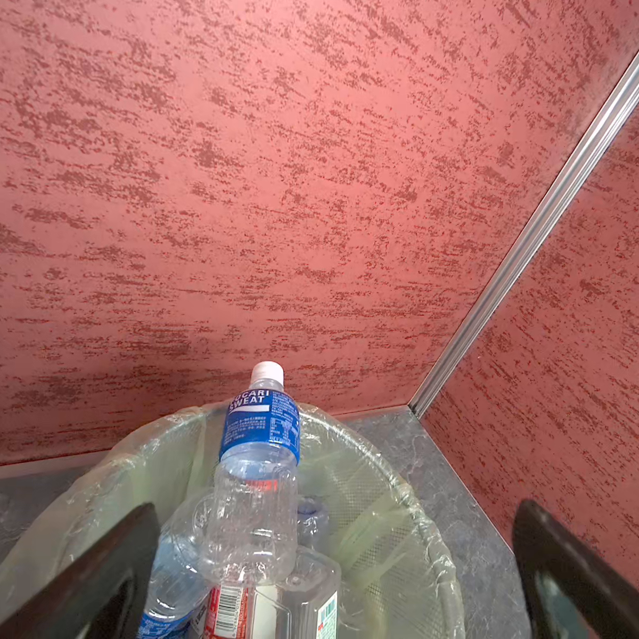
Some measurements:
sideways move to the small Pocari Sweat bottle at pixel (265, 416): left by 44 mm
remaining stroke from the jaw tips to the small Pocari Sweat bottle at pixel (265, 416): 128 mm
